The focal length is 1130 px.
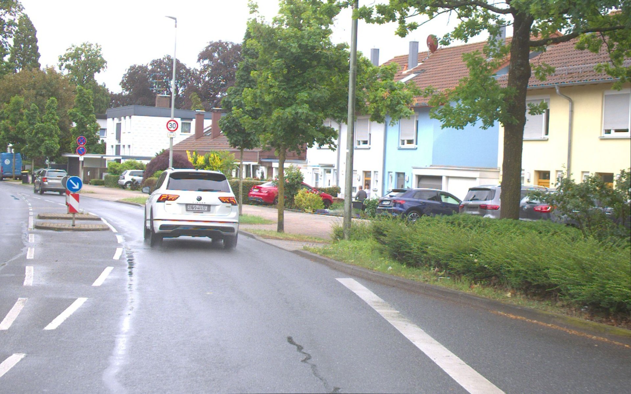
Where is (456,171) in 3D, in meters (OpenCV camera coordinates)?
(5.82, -0.89, 45.80)

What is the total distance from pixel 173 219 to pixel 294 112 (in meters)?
8.29

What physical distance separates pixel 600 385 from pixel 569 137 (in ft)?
106

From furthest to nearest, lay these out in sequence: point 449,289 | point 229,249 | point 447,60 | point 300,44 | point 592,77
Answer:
point 447,60 > point 592,77 > point 300,44 > point 229,249 > point 449,289

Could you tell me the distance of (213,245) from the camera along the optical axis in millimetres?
24164

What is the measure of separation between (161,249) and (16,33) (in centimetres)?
1103

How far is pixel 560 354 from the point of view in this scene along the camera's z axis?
389 inches

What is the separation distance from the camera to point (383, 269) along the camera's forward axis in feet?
55.1

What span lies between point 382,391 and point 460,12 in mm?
14911

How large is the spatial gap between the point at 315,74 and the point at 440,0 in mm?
10996

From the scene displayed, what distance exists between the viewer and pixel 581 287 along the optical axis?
37.9 ft

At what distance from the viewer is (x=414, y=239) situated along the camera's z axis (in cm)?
1659

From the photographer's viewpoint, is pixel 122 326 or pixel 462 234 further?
pixel 462 234

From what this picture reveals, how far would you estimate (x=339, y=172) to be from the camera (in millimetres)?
59980

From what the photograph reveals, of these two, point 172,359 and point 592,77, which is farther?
point 592,77

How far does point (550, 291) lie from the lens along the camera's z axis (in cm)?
1288

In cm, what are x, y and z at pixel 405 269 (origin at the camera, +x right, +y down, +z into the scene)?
(135, 111, 1653)

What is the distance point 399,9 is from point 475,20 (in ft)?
7.66

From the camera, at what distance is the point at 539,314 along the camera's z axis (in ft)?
39.3

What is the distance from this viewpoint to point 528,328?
37.8 feet

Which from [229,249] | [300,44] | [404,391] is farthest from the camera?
[300,44]

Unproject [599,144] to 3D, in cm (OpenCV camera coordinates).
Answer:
(970, -164, 3814)

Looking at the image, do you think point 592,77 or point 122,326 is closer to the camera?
point 122,326
